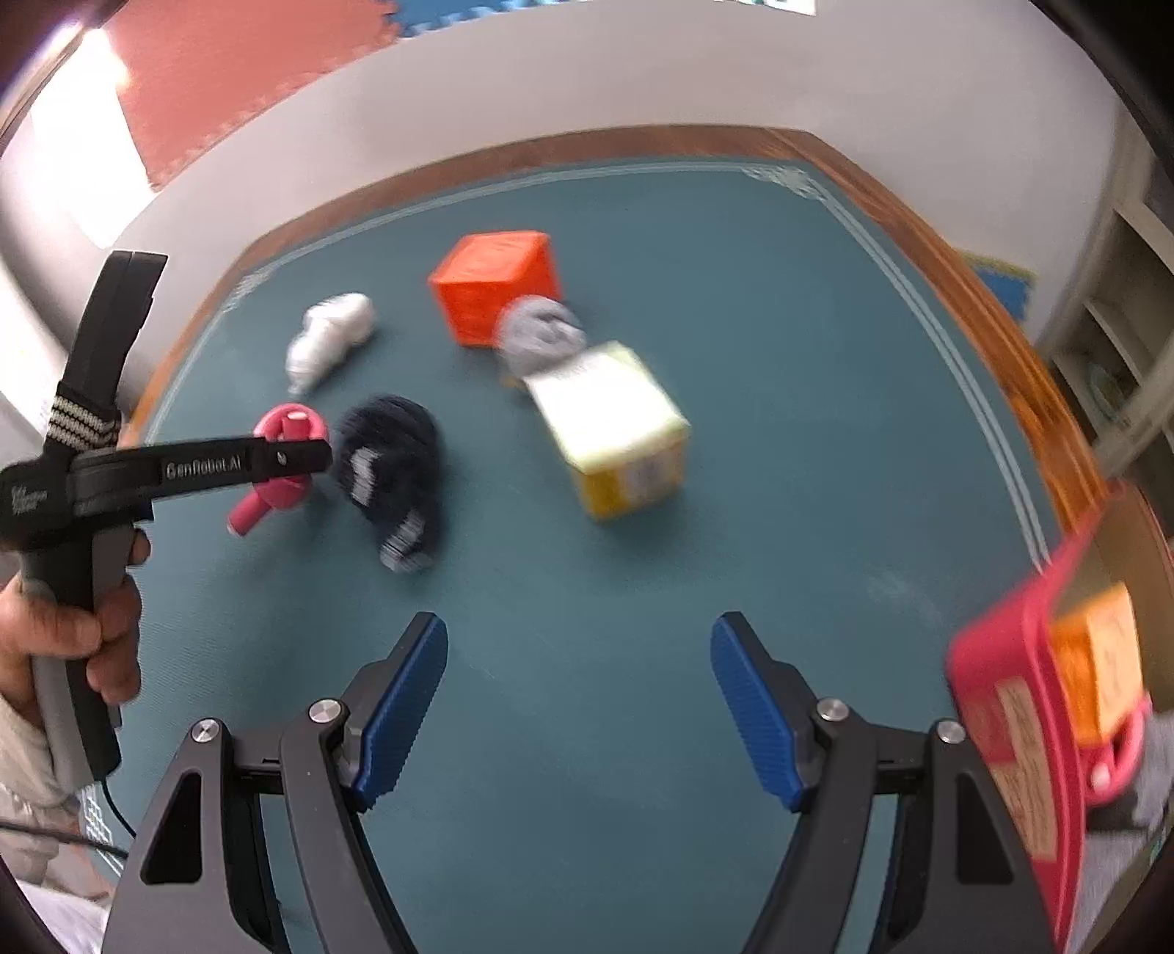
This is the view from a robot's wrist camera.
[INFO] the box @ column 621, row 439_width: 4.7 centimetres.
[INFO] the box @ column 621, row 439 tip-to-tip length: 7.1 centimetres.
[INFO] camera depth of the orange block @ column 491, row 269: 22.4 centimetres.
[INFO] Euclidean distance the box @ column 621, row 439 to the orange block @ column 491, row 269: 13.8 centimetres.
